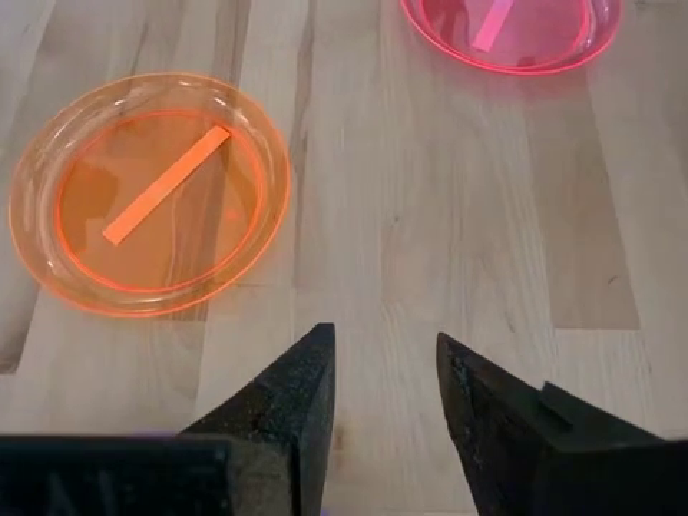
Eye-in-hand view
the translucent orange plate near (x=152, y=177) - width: 0.161 metres
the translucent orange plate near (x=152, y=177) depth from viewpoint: 0.277 metres
